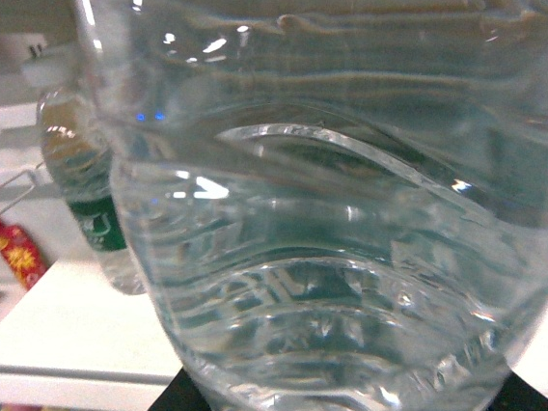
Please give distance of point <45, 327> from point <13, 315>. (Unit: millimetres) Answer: The distance is about 52 millimetres.
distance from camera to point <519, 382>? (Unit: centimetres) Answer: 6.4 centimetres from the camera.
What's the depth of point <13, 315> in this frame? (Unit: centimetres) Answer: It's about 40.4 centimetres away.
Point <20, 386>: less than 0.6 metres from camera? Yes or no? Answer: Yes.
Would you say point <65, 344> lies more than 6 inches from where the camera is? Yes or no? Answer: Yes.
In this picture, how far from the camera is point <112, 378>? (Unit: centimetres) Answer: Roughly 32.0 centimetres from the viewpoint.
